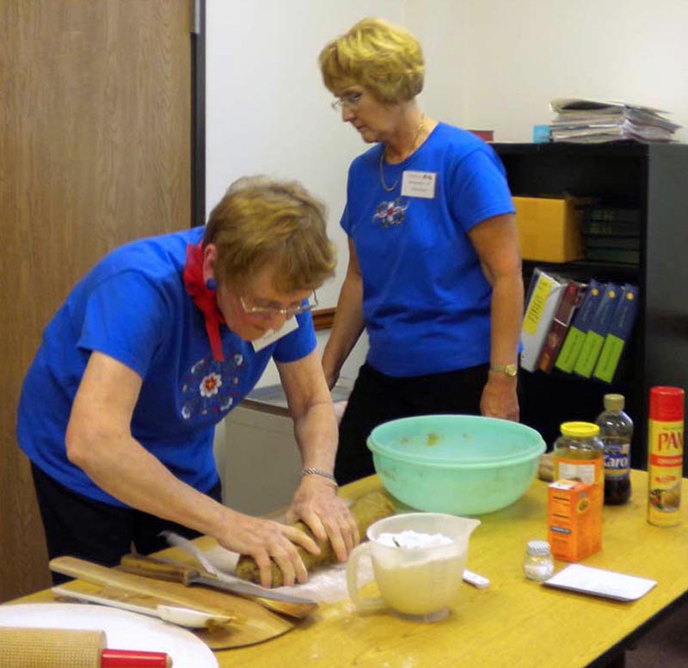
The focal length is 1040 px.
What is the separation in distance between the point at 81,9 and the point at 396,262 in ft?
3.96

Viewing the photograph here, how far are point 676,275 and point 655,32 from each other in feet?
2.69

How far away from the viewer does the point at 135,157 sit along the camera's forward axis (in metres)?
3.02

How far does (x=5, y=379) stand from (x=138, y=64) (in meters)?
0.97

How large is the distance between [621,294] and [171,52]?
5.07 feet

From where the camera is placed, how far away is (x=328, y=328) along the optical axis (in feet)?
12.1

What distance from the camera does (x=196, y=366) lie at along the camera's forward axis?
1621mm

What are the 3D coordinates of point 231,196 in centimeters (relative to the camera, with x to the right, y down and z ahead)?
(-16, -20, 150)

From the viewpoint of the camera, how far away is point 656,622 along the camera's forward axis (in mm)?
1327

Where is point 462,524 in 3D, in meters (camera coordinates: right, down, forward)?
(0.16, 0.26, 1.41)

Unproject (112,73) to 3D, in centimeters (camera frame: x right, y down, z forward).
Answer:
(-65, -73, 293)

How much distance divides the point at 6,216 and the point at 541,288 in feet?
5.45

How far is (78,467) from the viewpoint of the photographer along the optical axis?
5.32 ft

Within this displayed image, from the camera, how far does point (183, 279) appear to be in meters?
1.55

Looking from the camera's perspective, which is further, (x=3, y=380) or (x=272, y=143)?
(x=272, y=143)

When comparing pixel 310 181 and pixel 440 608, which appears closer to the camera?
pixel 440 608

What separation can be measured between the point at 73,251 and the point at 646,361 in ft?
5.69

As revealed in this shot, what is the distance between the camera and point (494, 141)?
382 centimetres

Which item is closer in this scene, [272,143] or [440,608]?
[440,608]

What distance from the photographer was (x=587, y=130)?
328 cm

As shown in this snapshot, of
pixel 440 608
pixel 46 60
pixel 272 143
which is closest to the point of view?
pixel 440 608

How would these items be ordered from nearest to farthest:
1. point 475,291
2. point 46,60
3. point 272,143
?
point 475,291 < point 46,60 < point 272,143

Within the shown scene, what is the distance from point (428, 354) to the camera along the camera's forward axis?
231cm
